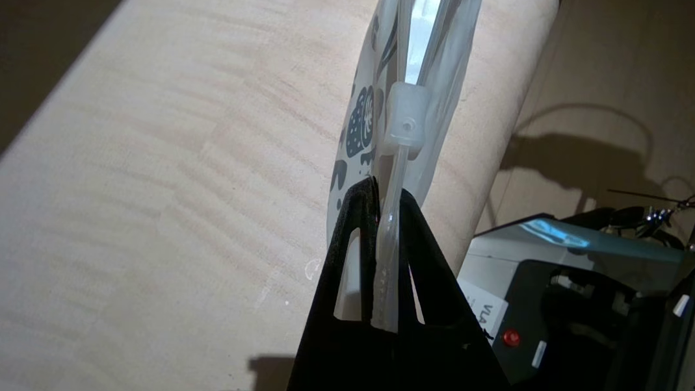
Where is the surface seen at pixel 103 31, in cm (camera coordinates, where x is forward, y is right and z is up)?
(21.7, -12.6, 8.5)

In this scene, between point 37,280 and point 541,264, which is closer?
point 37,280

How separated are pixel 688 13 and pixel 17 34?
1532 mm

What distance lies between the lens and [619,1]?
3.859 feet

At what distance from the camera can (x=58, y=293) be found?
6.82 inches

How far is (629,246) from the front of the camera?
2.309 feet

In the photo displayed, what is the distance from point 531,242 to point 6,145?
696mm

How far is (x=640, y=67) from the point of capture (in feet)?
3.68

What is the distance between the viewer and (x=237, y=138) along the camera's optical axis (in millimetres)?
199

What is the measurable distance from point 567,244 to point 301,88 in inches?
25.28

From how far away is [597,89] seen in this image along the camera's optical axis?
1.09 meters

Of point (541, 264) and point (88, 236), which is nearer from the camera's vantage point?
point (88, 236)

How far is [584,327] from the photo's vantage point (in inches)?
27.74

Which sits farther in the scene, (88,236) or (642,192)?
(642,192)

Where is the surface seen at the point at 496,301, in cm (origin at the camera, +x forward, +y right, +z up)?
(66.7, 23.6, -16.9)

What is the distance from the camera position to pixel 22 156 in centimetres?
19.3

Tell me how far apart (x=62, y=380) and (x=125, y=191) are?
81 mm
